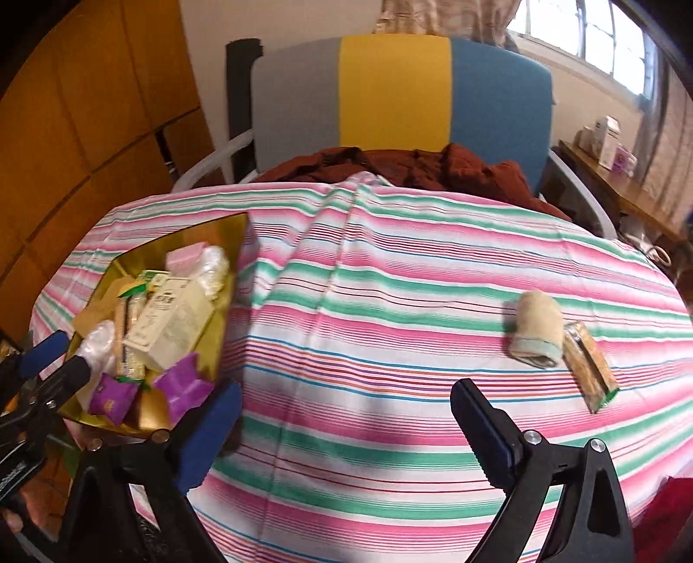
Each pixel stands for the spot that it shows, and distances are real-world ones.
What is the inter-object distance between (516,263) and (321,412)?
29.9 centimetres

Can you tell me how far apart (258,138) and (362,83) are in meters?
0.475

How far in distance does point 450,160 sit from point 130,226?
0.842m

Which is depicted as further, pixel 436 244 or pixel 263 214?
pixel 263 214

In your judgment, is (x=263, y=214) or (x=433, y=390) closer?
(x=433, y=390)

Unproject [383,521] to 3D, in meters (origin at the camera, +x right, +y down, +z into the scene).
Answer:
(0.028, 0.160, 0.146)

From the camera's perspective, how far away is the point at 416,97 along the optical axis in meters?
0.648

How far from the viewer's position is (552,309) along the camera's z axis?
0.206m

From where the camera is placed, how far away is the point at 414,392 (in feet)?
0.697

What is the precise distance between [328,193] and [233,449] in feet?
1.285

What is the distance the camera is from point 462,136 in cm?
68.6

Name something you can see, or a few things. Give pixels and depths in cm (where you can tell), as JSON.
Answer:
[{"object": "cream box", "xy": [173, 321], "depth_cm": 22.1}, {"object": "gold tray", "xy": [234, 241], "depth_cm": 33.7}, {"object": "snack bar", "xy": [589, 366]}, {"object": "dark red garment", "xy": [412, 166], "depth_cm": 68.2}, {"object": "rolled beige cloth", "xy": [536, 329], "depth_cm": 20.3}]

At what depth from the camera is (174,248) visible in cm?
33.3

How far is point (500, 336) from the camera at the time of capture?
24.1 centimetres

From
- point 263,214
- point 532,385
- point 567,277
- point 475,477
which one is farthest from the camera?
point 263,214

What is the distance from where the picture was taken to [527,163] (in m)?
0.663

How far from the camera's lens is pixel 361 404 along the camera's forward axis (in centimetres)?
20.9

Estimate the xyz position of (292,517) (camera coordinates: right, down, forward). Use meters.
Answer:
(-0.040, 0.161, 0.150)
